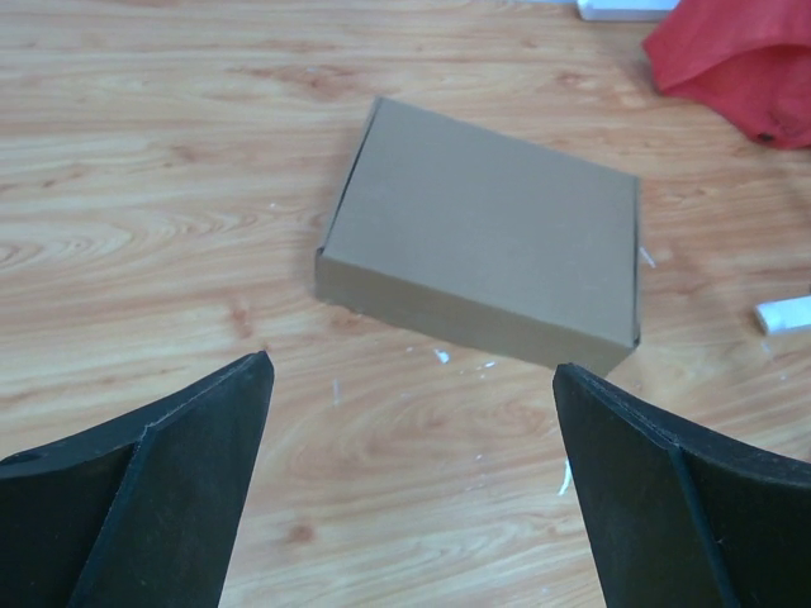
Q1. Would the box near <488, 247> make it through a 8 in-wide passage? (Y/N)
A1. N.

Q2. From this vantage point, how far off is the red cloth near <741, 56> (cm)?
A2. It's roughly 56.3 cm from the lens.

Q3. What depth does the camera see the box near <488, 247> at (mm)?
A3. That's 399 mm.

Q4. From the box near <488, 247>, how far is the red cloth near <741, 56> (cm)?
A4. Somewhere around 43.3 cm.

